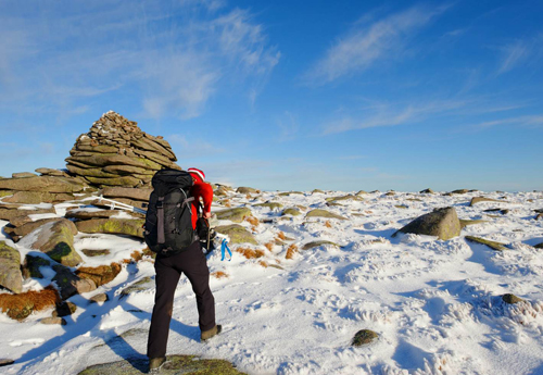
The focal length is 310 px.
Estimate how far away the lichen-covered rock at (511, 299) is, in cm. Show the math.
Opposite edges: (501, 298), (523, 299)
True size ~ 39.0 cm
Size in the image = sqrt((523 - 501)**2 + (299 - 298)**2) = 22 px
Depth = focal length * true size / size in the image = 310 * 39.0 / 22 = 549.5 cm
